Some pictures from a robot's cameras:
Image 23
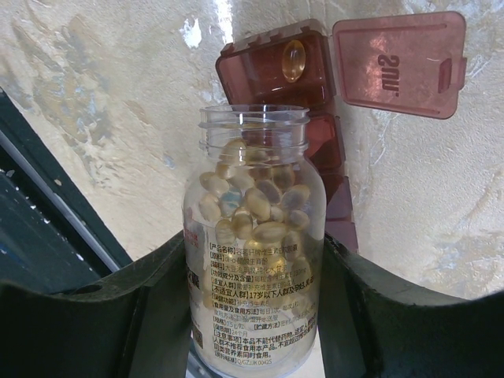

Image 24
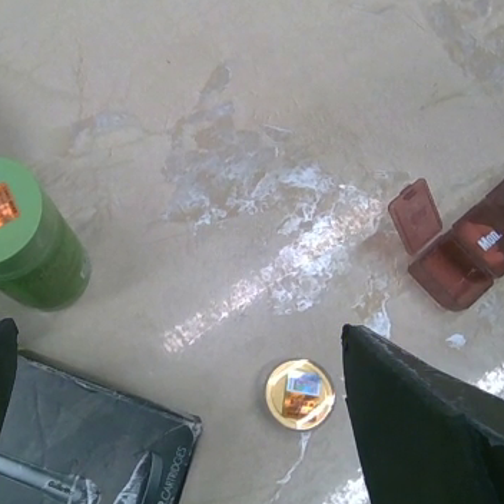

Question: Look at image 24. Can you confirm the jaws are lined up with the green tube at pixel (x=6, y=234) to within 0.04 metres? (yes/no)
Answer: No.

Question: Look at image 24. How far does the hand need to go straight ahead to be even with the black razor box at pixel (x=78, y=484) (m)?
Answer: Depth-wise, along the approach, the black razor box at pixel (x=78, y=484) lies in front of the fingers by 0.007 metres.

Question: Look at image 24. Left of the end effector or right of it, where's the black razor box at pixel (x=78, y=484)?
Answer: Compared with the jaws, the black razor box at pixel (x=78, y=484) is off to the left.

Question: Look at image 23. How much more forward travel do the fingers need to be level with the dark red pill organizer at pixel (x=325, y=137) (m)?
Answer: Counting only the direction the gripper points, the dark red pill organizer at pixel (x=325, y=137) is ahead of the jaw tips by 0.012 metres.

